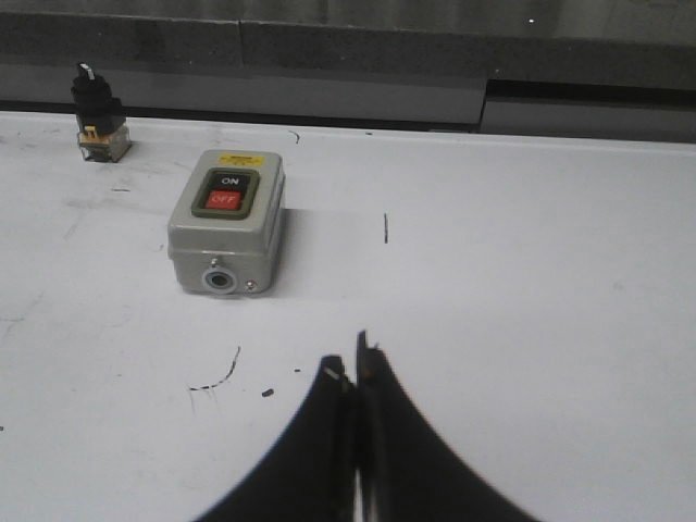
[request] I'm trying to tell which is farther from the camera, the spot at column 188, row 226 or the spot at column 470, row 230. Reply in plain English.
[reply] My answer is the spot at column 470, row 230.
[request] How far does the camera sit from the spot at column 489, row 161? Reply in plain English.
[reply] Approximately 47.6 centimeters.
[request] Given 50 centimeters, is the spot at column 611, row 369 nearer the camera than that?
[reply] yep
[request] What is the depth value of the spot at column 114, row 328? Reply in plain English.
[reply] Estimated at 30.5 centimeters.
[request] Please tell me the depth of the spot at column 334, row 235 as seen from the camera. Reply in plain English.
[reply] Estimated at 38.5 centimeters.
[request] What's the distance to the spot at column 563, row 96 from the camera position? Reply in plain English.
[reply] That's 50.5 centimeters.
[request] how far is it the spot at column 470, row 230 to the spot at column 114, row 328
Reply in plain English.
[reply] Roughly 24.7 centimeters.
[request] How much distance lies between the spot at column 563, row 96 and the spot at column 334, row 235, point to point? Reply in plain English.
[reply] It comes to 27.8 centimeters.
